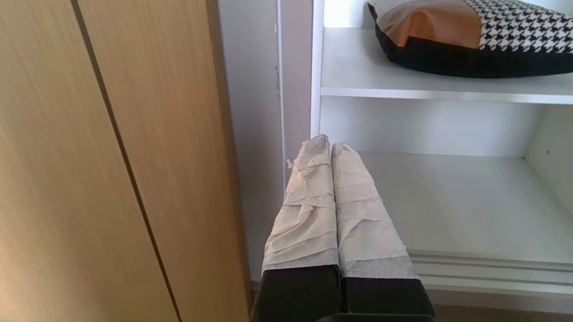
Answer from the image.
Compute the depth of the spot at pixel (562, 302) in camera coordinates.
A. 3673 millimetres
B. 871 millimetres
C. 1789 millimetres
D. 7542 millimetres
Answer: B
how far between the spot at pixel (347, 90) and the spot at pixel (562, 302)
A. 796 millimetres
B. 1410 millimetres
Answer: A
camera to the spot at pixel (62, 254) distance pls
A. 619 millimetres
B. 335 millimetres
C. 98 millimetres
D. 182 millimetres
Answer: A
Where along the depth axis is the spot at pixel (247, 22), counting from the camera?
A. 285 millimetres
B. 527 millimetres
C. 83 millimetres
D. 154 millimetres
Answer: B
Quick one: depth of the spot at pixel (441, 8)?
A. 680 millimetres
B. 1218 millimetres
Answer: A
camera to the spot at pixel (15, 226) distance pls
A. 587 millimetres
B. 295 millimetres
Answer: A
